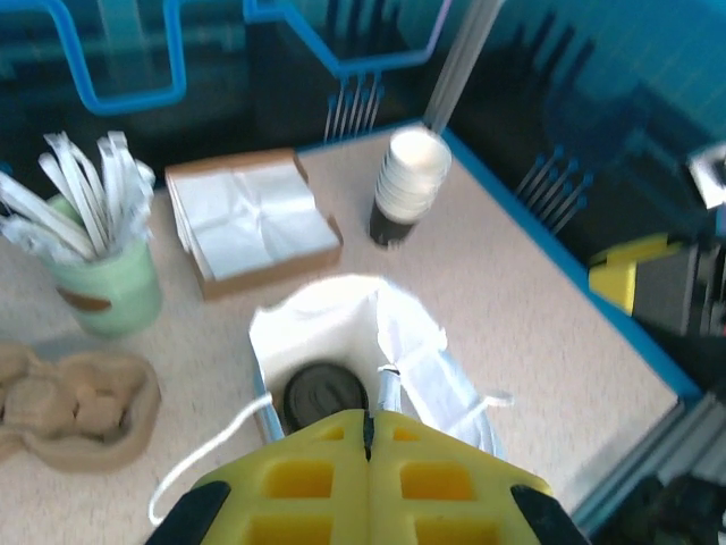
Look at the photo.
the spot at column 279, row 355 observed depth = 0.438 m
range to the spot at column 633, row 203 = 0.719 m
farthest of the spot at column 111, row 229 and the spot at column 522, row 231 = the spot at column 522, row 231
nearer the camera, the spot at column 225, row 378 or the spot at column 169, row 218 = the spot at column 225, row 378
camera depth of the spot at column 506, row 258 = 0.794 m
